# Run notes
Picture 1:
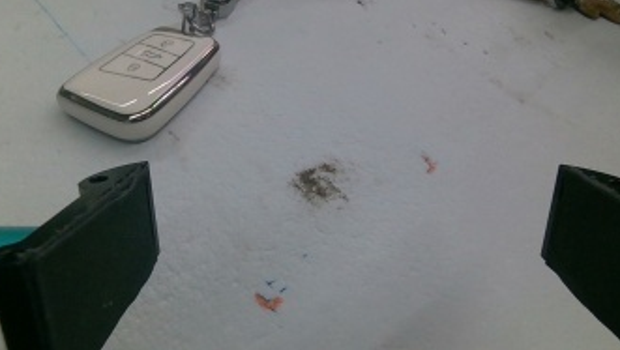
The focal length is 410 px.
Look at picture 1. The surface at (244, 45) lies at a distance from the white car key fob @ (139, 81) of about 7.1 cm.
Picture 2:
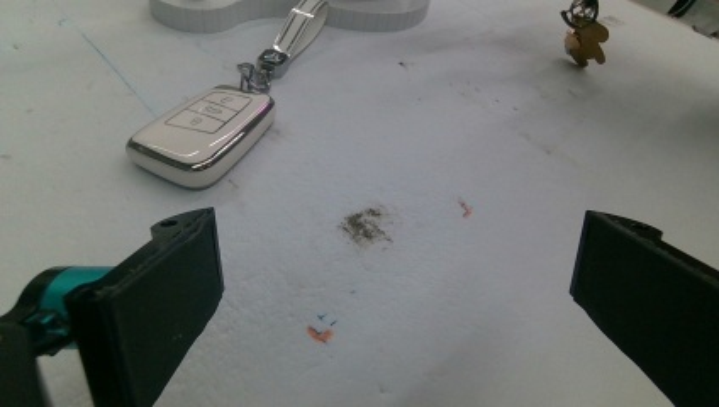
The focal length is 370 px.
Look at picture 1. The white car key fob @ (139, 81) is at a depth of 16.5 cm.
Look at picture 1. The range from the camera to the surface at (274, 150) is 17.8 cm.
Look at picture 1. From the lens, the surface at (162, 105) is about 16.2 cm away.
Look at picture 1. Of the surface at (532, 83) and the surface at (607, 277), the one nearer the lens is the surface at (607, 277).
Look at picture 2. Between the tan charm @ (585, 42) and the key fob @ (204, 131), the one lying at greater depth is the tan charm.
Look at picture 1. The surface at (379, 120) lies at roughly 20.3 cm from the camera.
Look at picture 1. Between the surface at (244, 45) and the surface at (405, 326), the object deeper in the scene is the surface at (244, 45).
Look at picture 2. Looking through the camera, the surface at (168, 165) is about 15.6 cm away.
